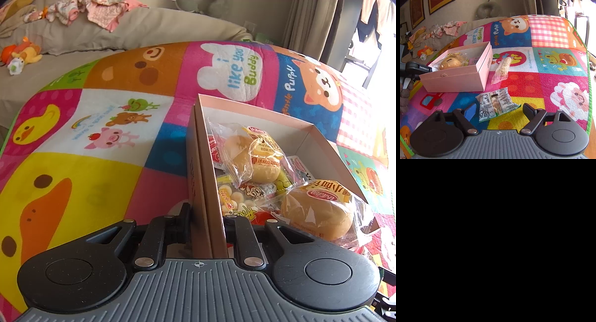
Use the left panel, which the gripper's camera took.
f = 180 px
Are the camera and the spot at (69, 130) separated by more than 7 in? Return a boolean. true
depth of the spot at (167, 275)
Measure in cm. 5.3 cm
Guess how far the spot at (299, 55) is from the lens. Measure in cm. 38.0 cm
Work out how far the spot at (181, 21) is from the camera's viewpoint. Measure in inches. 28.9 in
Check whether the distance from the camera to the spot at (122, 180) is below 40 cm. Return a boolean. true
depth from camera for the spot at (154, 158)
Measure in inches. 8.4 in
